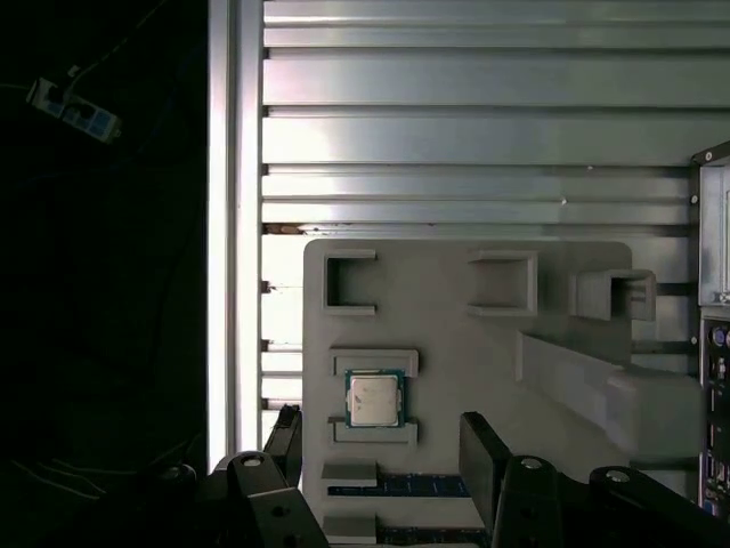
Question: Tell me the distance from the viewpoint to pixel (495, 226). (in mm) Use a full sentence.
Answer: The z-distance from the camera to pixel (495, 226) is 306 mm.

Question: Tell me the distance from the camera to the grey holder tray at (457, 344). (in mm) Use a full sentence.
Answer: The depth at the grey holder tray at (457, 344) is 298 mm.

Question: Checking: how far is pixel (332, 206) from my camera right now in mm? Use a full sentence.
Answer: Pixel (332, 206) has a depth from the camera of 307 mm.

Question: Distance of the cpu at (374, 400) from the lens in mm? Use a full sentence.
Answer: Looking through the camera, the cpu at (374, 400) is about 286 mm away.

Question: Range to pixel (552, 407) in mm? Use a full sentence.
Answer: The estimated depth of pixel (552, 407) from the camera is 298 mm.

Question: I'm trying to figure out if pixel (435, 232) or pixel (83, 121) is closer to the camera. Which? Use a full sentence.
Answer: Of pixel (435, 232) and pixel (83, 121), the lower depth value goes to pixel (435, 232).

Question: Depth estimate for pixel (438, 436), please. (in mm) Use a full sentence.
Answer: Pixel (438, 436) has a depth from the camera of 299 mm.

